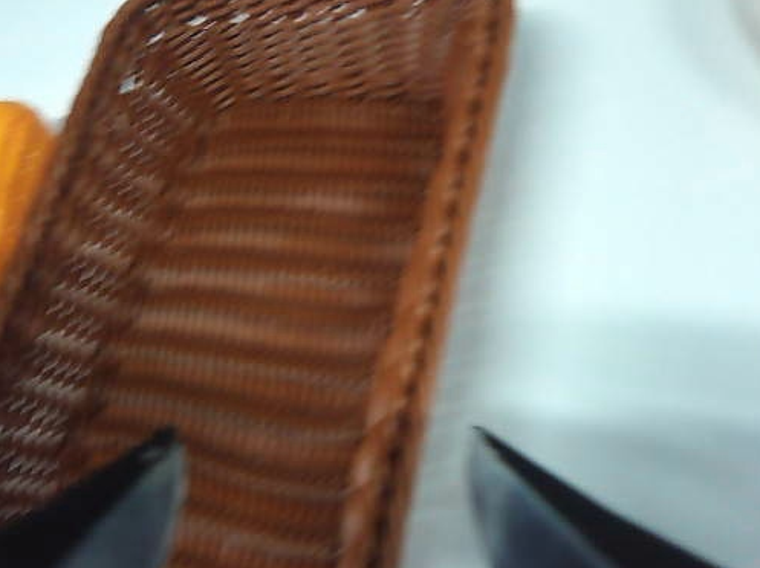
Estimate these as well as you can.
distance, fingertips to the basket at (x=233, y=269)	9 in
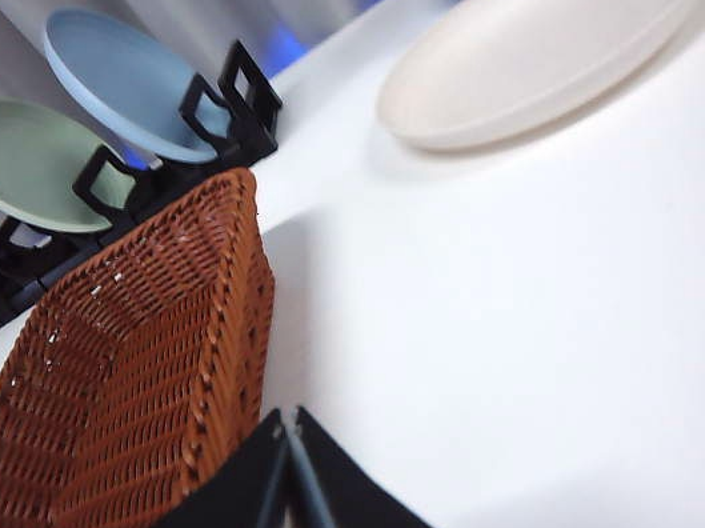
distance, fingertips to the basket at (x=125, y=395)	11 in
